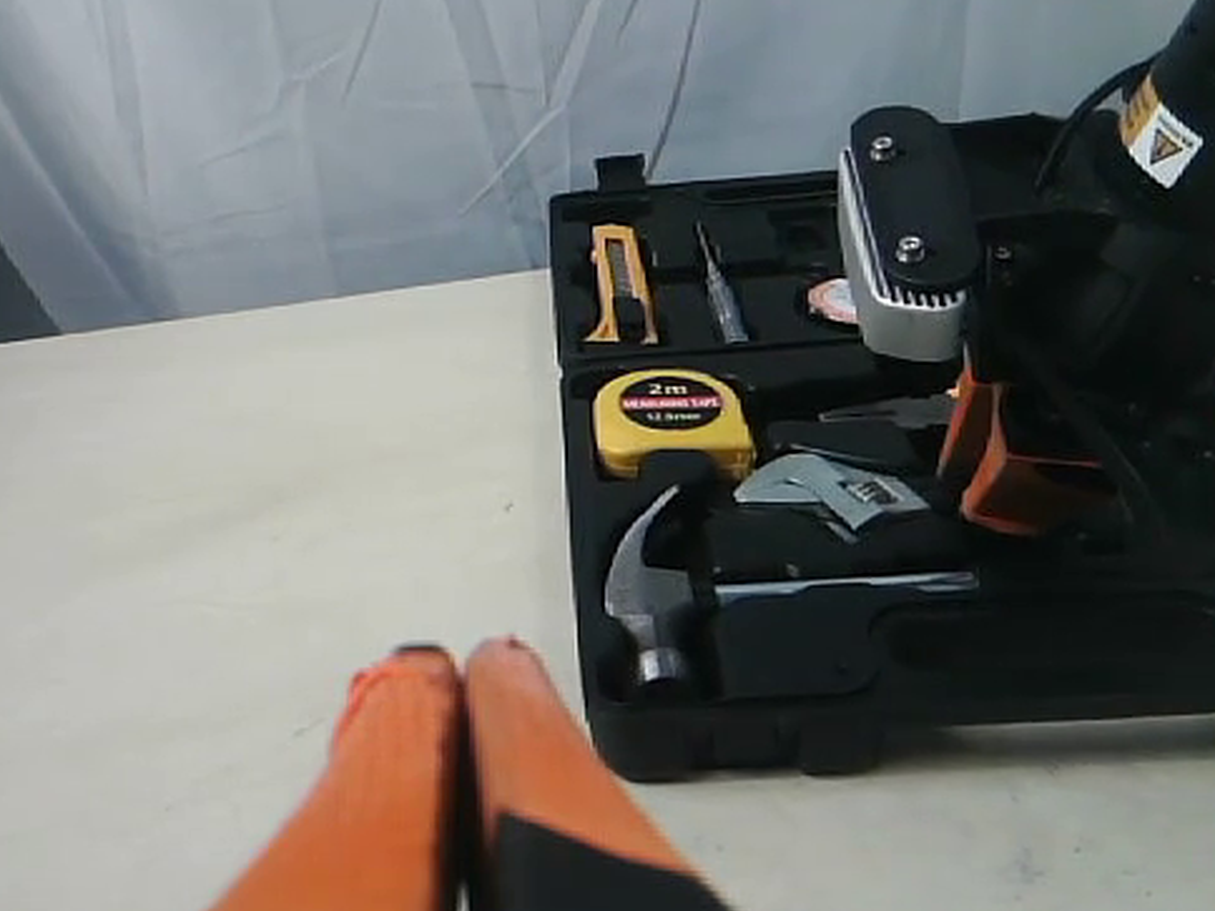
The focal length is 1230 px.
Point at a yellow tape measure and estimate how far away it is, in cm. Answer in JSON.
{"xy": [646, 410], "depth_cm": 47.1}
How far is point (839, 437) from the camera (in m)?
0.465
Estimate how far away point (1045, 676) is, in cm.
36.3
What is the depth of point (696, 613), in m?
0.386
